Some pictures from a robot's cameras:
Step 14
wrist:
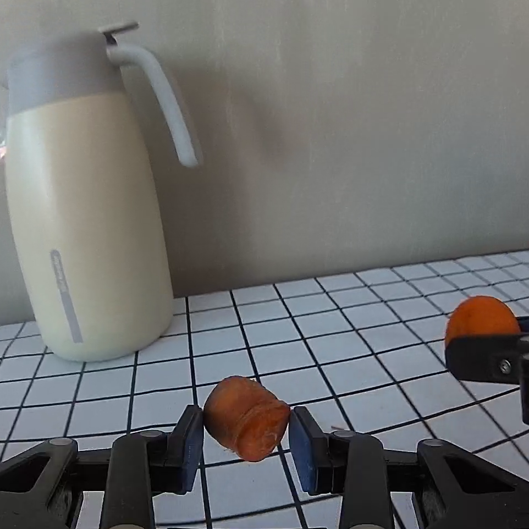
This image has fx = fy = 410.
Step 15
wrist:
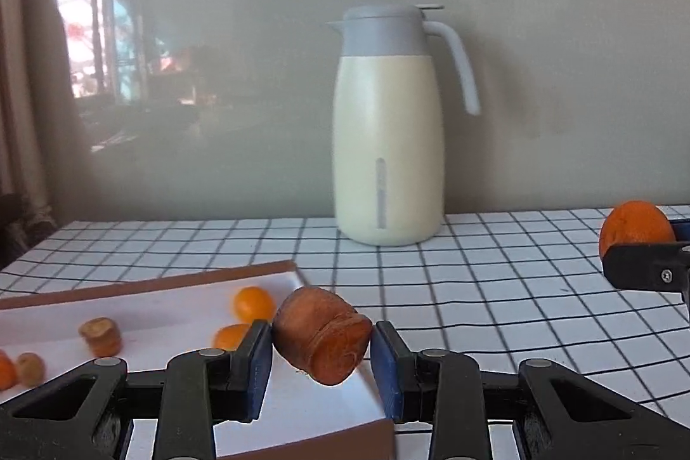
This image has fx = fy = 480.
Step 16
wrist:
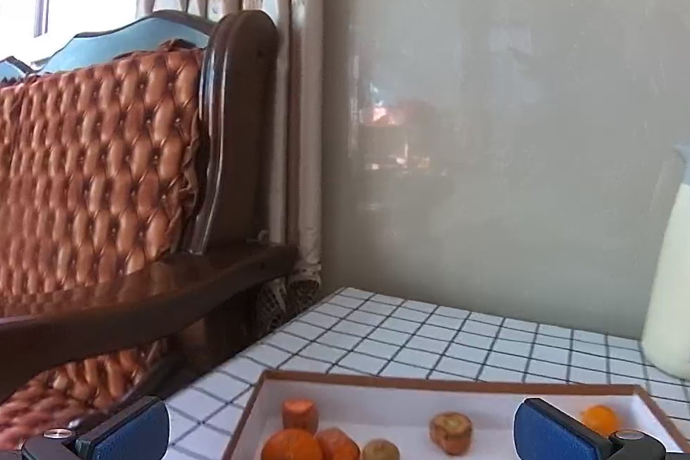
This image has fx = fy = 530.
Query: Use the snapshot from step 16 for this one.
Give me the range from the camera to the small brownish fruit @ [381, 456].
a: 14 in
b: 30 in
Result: a
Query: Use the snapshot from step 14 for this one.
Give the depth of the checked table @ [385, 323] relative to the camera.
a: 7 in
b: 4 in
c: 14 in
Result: c
